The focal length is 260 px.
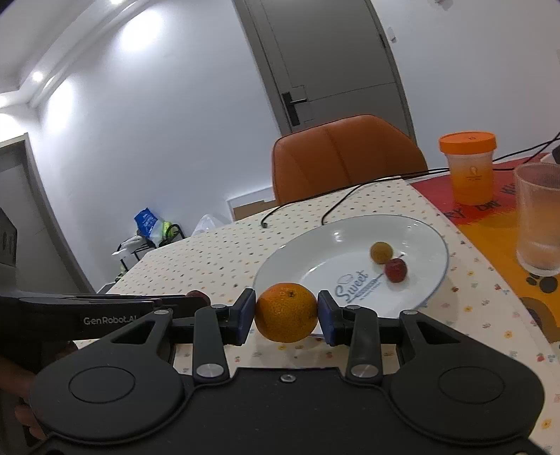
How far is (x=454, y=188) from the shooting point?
1.195 ft

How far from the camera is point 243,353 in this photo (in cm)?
23.7

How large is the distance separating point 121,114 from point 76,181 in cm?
89.5

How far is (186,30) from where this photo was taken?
1.414 m

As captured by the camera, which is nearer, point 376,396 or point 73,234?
point 376,396

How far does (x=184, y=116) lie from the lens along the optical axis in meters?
1.682

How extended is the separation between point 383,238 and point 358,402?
0.948 feet

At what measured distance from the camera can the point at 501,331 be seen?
0.143 metres

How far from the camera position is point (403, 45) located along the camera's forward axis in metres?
1.129

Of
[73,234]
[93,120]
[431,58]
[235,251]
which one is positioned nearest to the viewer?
[235,251]

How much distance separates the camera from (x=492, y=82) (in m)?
0.579

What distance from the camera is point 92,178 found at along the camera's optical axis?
1950 millimetres

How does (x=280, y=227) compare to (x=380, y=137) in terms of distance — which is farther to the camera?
(x=380, y=137)

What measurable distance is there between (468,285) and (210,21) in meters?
2.016

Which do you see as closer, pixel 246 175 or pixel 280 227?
pixel 280 227

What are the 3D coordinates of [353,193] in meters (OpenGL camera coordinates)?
(0.154, 0.071, -0.540)

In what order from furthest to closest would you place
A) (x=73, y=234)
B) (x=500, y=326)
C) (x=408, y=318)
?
(x=73, y=234) → (x=500, y=326) → (x=408, y=318)

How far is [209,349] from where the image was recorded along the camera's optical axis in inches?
2.61

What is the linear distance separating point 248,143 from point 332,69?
0.748 meters

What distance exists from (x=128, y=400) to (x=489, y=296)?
262 mm

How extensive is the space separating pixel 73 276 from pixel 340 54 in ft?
10.195

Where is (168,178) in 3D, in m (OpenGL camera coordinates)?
(-0.855, 0.377, -1.876)

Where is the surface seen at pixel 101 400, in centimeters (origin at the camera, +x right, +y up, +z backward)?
(-3.9, -3.6, -3.7)
